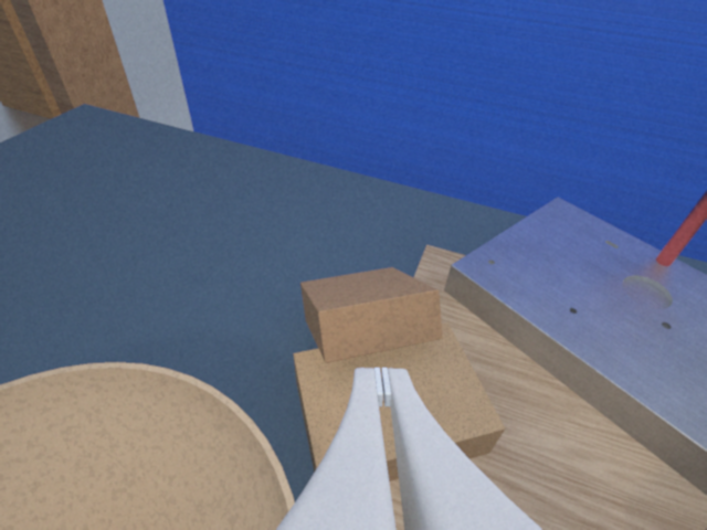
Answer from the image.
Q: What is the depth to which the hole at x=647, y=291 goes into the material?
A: 0.004 meters
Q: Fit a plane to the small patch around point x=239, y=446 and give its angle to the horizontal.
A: 60 degrees
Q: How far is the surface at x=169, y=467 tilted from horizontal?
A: 45 degrees
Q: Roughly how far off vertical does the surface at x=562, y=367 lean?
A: 0 degrees
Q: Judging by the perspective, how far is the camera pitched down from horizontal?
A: 44 degrees
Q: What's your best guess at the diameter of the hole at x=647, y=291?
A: 0.035 meters
